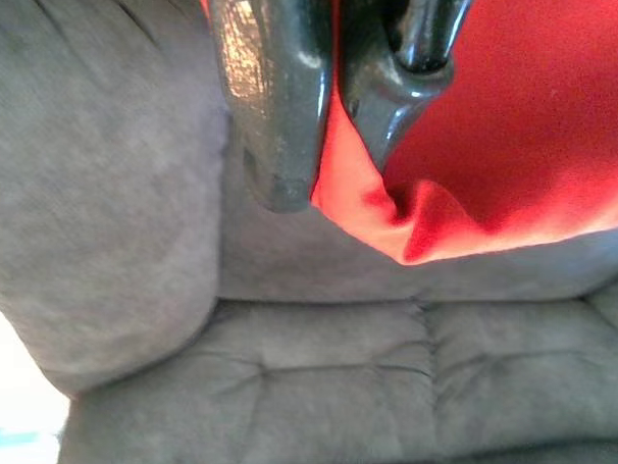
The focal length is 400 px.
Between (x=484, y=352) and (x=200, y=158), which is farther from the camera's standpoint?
(x=484, y=352)

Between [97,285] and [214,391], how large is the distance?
14.01 inches

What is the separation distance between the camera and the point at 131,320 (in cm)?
54.0

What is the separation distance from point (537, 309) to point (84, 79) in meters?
0.995

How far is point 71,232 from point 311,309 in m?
0.533

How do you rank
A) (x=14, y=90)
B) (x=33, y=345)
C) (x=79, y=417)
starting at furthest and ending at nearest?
(x=79, y=417), (x=33, y=345), (x=14, y=90)

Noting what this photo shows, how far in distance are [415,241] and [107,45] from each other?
0.954 feet

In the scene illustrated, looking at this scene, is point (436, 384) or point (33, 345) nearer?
point (33, 345)

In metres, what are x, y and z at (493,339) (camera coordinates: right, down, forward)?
(0.415, 0.242, 0.910)

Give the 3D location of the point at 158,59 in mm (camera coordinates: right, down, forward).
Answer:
(-113, -129, 301)

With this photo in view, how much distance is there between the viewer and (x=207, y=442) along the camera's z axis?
69.3 cm

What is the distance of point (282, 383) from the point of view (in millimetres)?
778

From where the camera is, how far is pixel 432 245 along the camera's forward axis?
0.078m

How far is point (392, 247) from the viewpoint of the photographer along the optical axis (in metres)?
0.079

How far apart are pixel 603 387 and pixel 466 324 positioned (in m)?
0.346

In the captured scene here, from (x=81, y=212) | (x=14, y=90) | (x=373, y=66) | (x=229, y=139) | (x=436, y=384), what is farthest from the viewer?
(x=436, y=384)

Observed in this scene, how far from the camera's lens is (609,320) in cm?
97.7

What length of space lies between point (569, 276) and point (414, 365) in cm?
38.1

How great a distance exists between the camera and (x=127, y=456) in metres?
0.650

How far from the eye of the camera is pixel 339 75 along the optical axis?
60mm

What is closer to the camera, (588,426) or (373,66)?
(373,66)

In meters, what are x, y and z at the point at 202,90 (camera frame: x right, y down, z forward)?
(-0.090, -0.120, 0.342)

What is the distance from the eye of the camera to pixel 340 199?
0.239 ft
